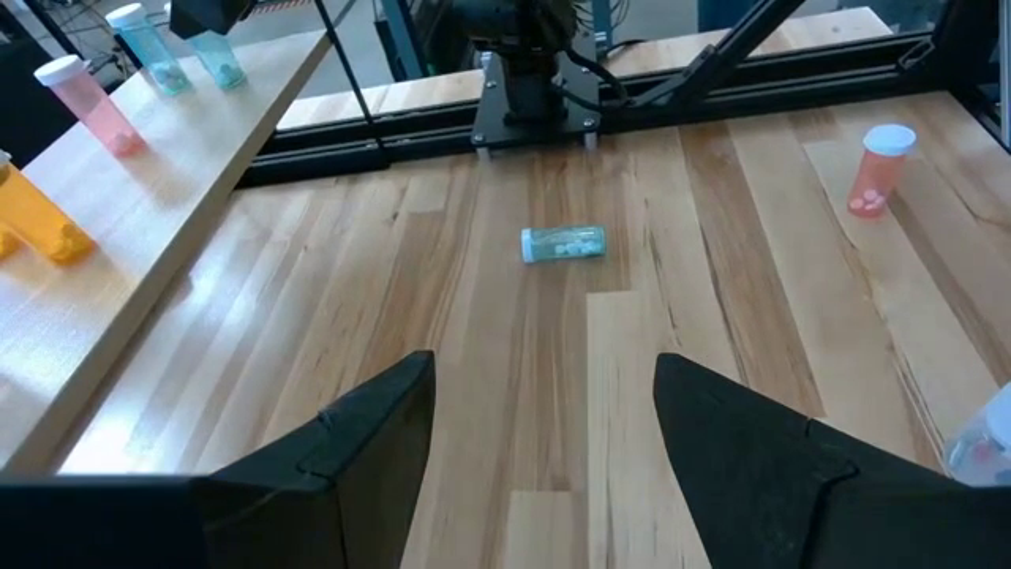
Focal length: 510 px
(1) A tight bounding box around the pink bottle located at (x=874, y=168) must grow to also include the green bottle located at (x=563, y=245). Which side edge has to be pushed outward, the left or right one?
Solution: Left
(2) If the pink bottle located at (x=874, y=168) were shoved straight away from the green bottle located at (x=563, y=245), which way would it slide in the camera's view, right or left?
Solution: Right
